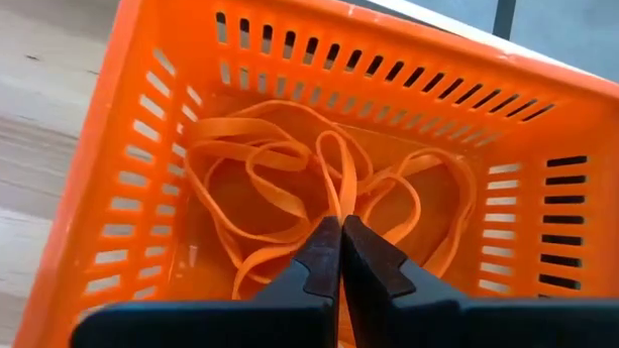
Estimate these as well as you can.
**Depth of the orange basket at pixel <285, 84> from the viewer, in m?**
roughly 0.124 m

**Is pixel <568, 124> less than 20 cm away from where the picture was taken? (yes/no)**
yes

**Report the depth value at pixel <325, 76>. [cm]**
roughly 11.5 cm

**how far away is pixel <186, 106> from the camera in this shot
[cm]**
roughly 12.1 cm

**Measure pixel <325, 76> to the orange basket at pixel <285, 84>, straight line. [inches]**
roughly 0.7 in

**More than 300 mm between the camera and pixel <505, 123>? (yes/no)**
no

